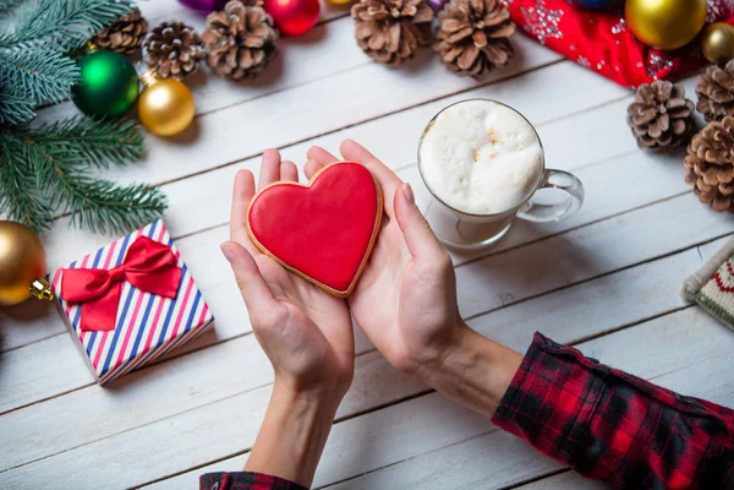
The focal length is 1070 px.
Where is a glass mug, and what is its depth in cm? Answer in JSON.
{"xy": [503, 221], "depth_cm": 79.3}
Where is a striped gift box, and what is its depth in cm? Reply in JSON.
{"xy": [137, 314], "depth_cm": 80.2}
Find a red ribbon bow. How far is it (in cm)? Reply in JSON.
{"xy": [109, 283], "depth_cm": 80.0}
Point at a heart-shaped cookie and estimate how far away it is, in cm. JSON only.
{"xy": [321, 224], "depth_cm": 76.1}
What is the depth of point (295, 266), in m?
0.764
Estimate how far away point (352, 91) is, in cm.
86.1
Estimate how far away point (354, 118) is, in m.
0.854
